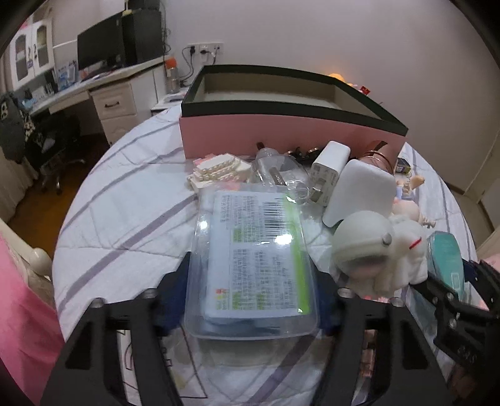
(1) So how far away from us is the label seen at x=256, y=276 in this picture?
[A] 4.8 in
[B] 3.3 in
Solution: B
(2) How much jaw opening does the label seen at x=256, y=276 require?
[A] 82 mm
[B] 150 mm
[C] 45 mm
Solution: C
